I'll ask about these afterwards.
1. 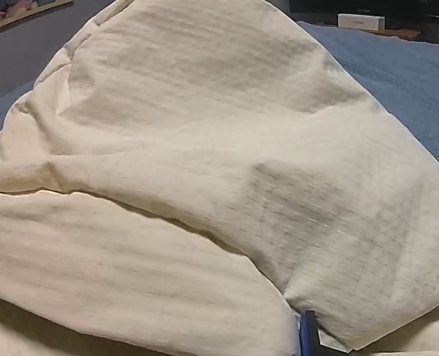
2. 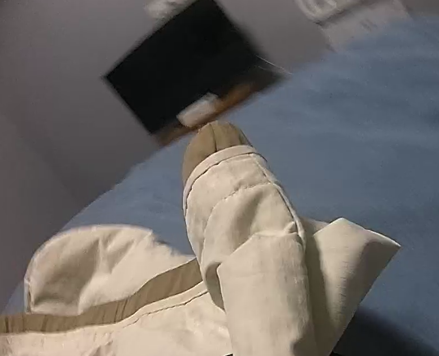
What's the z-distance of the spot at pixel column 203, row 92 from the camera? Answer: 170.7 centimetres or so.
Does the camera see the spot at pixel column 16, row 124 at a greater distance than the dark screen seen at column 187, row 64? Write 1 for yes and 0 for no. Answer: 1
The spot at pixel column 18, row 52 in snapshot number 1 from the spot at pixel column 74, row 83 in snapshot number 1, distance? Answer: Best guess: 189.4 centimetres.
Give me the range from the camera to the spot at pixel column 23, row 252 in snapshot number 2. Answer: Depth: 203.3 centimetres.
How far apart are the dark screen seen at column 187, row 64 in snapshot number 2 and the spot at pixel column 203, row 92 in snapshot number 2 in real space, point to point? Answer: Roughly 16.3 centimetres in a straight line.
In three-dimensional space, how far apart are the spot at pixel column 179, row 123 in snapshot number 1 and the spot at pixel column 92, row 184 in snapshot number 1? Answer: About 4.5 centimetres, straight-line.
